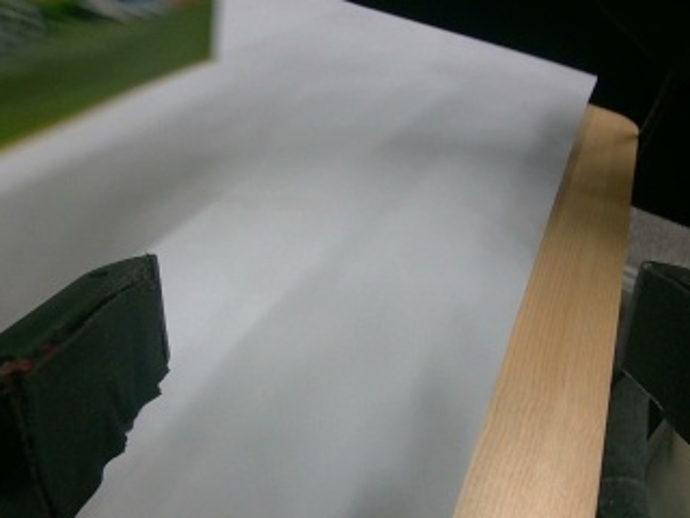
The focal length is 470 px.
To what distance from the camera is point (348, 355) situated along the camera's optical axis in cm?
18.9

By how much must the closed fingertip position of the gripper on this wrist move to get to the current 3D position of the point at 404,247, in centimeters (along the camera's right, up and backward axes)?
(2.0, 1.4, -12.7)

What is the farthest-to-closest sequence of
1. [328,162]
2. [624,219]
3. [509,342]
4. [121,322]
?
[624,219] → [328,162] → [509,342] → [121,322]

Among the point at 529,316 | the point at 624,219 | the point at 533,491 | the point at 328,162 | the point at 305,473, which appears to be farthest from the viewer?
the point at 624,219

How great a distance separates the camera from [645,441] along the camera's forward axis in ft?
0.667

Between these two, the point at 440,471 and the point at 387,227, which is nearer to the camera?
the point at 440,471

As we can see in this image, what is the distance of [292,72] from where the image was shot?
37.0 centimetres

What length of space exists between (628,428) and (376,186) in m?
0.174

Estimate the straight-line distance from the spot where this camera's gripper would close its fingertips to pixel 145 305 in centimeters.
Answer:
5.7

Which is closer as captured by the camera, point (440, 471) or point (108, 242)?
point (440, 471)

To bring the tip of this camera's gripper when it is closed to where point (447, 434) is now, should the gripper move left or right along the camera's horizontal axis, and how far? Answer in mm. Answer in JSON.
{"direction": "right", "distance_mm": 27}

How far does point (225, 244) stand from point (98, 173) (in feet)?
0.286

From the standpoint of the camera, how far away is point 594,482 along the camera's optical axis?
0.596ft

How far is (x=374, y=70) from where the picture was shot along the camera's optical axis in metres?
0.394

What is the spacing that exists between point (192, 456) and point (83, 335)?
0.351 ft

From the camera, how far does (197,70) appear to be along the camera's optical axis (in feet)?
1.146

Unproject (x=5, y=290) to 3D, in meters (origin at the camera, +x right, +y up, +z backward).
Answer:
(-0.136, -0.013, -0.188)

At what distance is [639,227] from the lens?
135.5 cm

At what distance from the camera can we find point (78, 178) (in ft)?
0.798

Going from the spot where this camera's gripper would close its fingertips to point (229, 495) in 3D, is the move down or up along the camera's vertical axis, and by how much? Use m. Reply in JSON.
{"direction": "down", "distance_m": 0.066}

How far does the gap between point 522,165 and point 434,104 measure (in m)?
0.089

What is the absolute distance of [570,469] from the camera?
7.24 inches

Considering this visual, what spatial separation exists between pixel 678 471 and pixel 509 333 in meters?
0.088

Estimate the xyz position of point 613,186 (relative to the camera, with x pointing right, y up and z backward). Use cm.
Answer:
(19.9, 5.4, -34.4)

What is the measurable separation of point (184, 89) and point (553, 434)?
0.307 metres

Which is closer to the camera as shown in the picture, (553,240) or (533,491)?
(533,491)

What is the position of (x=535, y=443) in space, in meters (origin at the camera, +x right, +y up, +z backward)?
(0.078, -0.075, -0.190)
